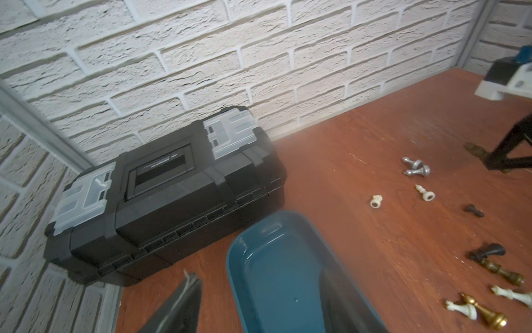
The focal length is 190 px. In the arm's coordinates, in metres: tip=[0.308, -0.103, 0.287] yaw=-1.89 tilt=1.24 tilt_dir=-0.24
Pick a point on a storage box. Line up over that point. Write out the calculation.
Storage box: at (276, 259)
Where the gripper would land: (301, 332)
Error right in the image ≈ -0.033 m
Error up in the image ≈ 0.103 m
Image right, in the arm's axes = (cos(yaw), sin(yaw)) = (cos(-1.89), sin(-1.89)) = (-0.314, -0.949)
Image up, in the arm's axes = (-sin(yaw), cos(yaw)) = (0.949, -0.314)
Move = error right * image right + error up * image up = -0.033 * (-0.314, -0.949) + 0.103 * (0.949, -0.314) = (0.108, -0.001) m
Target = tip + move = (0.308, -0.103) + (0.108, -0.001) = (0.416, -0.104) m
Length of the move = sqrt(0.108^2 + (-0.001)^2) = 0.108 m
Lined up before the move (within 0.02 m)? 0.108 >= 0.02, so no
